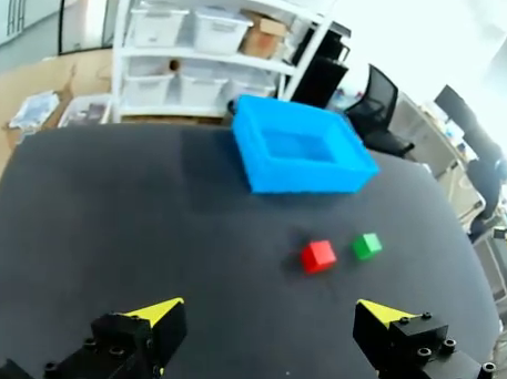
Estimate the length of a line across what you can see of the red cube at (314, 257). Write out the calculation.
Actual span ≈ 4.1 cm
Endpoints: (303, 262), (332, 250)
Span in pixels = √((332 − 303)² + (262 − 250)²) = 31 px
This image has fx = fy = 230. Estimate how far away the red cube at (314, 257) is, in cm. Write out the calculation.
Distance = focal length × actual span / span in pixels = 230 × 4.1 / 31 = 30.4 cm
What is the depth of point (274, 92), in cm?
158.7
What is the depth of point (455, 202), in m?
1.40
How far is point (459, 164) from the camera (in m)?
1.36
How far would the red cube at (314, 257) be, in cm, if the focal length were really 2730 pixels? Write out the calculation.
Distance = focal length × actual span / span in pixels = 2730 × 4.1 / 31 = 361.1 cm
